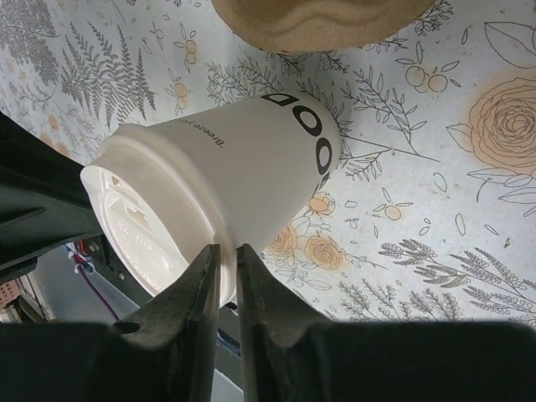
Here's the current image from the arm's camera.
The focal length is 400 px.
the white lid at (158,224) lateral side: left
jaw tip to the cup at (200,180) distance (m): 0.03
